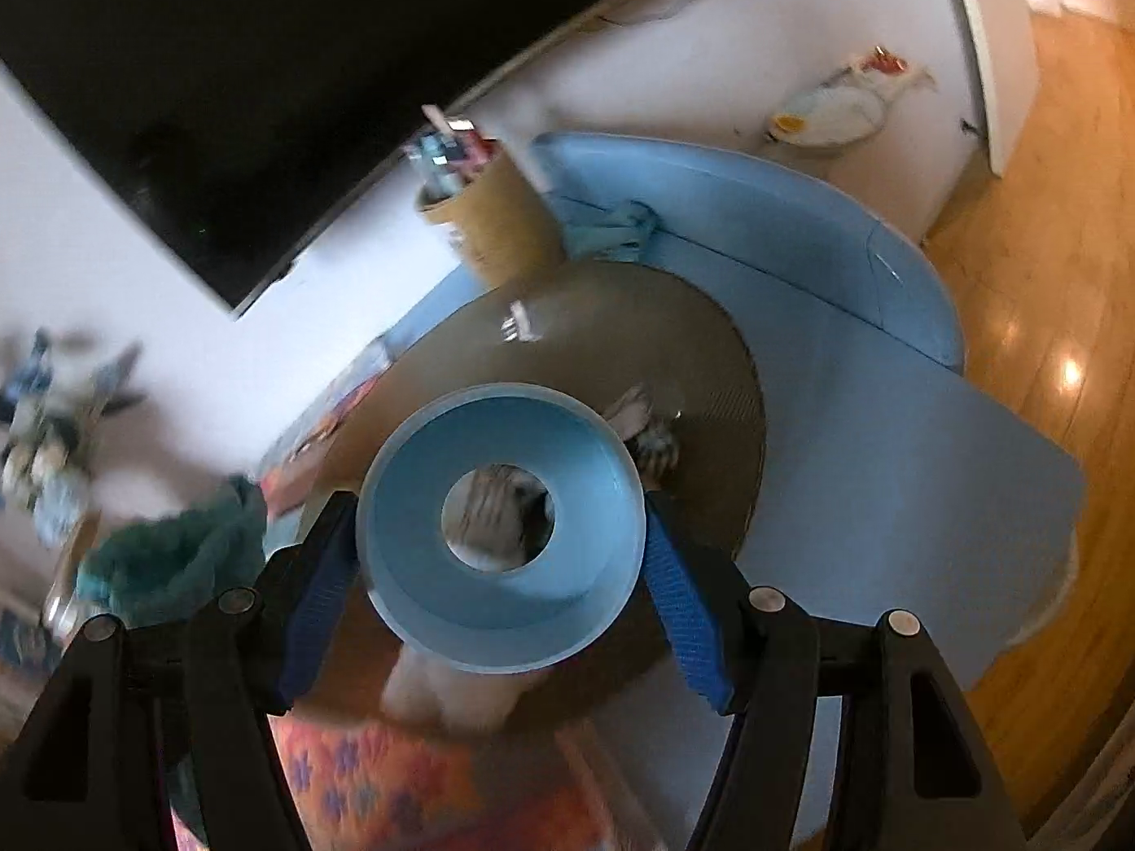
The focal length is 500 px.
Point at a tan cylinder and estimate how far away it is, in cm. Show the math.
Pixel: (505, 234)
Opposite edges: (457, 251), (537, 193)
Span in pixels = sqrt((537 - 457)^2 + (251 - 193)^2) = 99 px
Actual span: about 8.4 cm
Distance = focal length * actual span / span in pixels = 500 * 8.4 / 99 = 42.4 cm
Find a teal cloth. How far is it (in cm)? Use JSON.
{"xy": [622, 231], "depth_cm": 37.9}
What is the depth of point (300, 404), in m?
0.589
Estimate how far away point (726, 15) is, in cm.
54.0
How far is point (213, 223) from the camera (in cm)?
37.4
